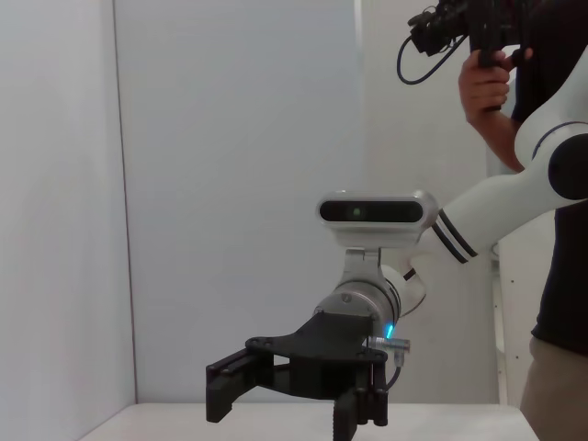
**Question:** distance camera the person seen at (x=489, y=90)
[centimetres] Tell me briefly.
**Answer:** Looking through the camera, the person seen at (x=489, y=90) is about 74.5 centimetres away.

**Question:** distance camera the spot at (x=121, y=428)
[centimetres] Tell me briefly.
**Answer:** Looking through the camera, the spot at (x=121, y=428) is about 76.3 centimetres away.

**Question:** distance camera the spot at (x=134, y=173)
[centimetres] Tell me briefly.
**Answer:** Looking through the camera, the spot at (x=134, y=173) is about 84.9 centimetres away.

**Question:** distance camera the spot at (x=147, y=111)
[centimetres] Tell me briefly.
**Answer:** Looking through the camera, the spot at (x=147, y=111) is about 84.4 centimetres away.

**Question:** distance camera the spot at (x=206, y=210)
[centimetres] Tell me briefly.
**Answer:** Looking through the camera, the spot at (x=206, y=210) is about 83.2 centimetres away.

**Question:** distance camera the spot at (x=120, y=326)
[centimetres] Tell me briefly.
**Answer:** Looking through the camera, the spot at (x=120, y=326) is about 82.1 centimetres away.

